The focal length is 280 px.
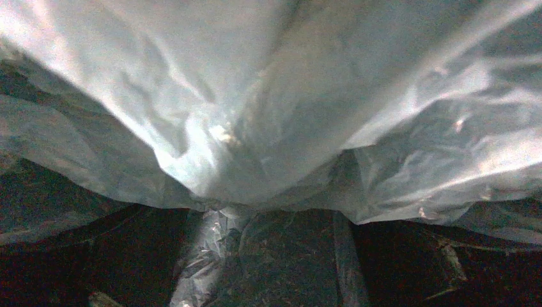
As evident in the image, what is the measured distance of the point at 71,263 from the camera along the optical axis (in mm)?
61

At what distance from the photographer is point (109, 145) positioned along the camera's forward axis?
3.84 inches

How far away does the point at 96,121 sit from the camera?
0.095 meters

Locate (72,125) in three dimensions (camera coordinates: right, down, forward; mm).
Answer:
(-68, -10, 94)

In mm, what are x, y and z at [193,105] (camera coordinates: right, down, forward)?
(-23, -15, 85)

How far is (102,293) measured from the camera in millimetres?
72

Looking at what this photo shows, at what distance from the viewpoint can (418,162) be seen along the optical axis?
0.095 metres

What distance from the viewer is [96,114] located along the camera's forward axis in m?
0.094

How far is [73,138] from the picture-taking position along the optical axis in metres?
0.096

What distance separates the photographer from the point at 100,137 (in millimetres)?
96

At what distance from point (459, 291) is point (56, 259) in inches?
3.53

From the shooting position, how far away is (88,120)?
0.094 meters

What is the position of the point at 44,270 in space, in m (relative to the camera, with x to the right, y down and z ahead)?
(-0.044, 0.023, 0.054)
